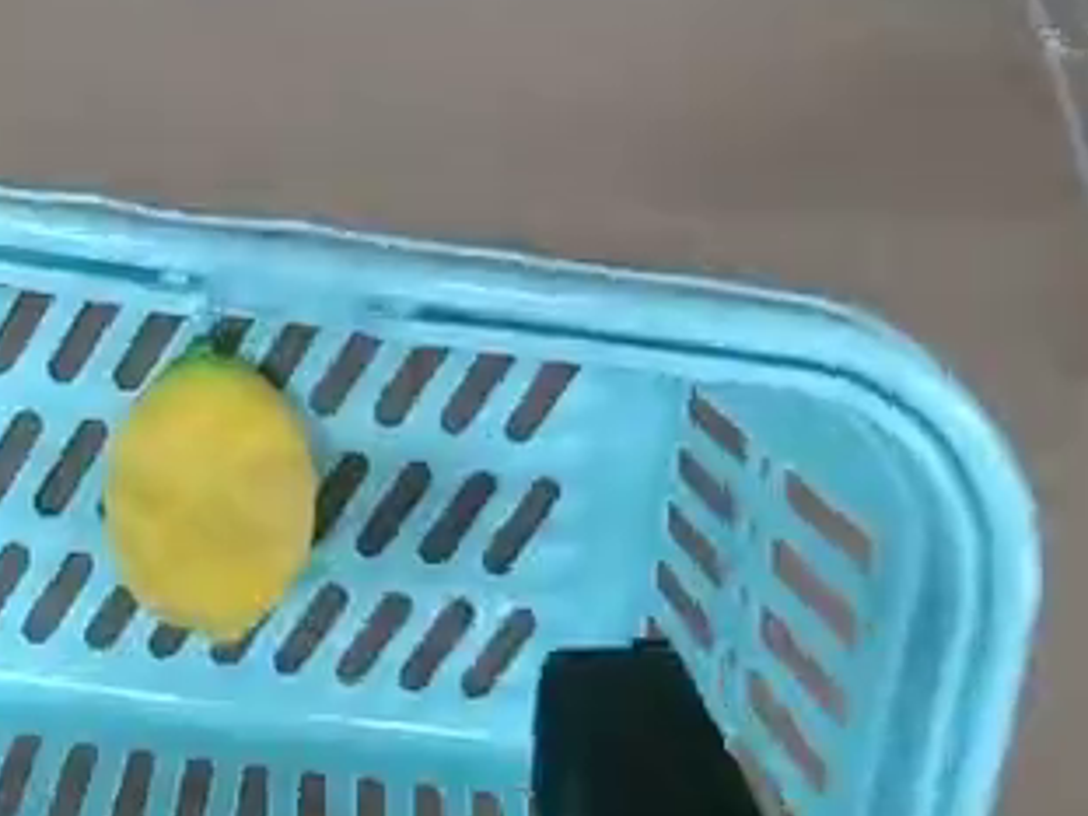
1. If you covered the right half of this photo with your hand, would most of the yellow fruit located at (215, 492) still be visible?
yes
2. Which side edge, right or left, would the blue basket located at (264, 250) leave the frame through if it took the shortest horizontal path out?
left
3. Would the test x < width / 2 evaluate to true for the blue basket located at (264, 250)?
yes
